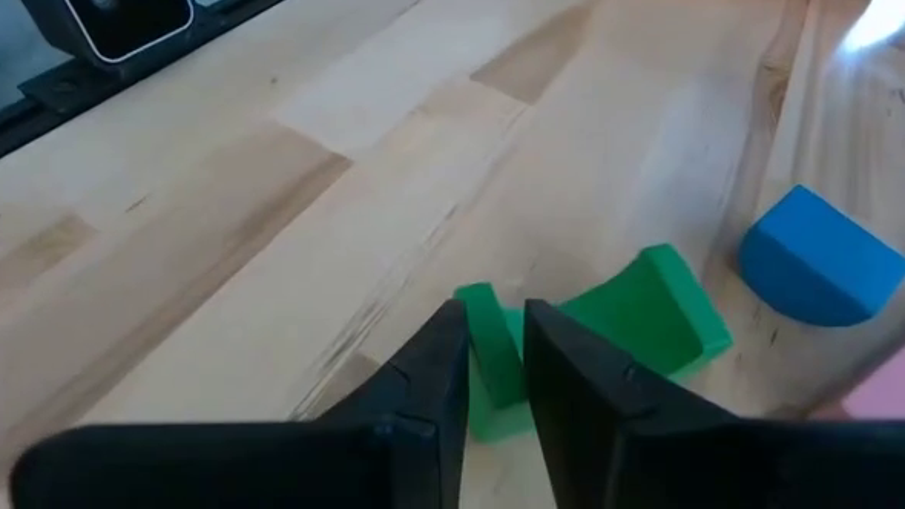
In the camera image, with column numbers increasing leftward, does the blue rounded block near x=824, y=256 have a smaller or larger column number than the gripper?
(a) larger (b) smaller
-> b
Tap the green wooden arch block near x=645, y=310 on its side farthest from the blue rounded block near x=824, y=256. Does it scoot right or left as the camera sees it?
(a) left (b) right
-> b
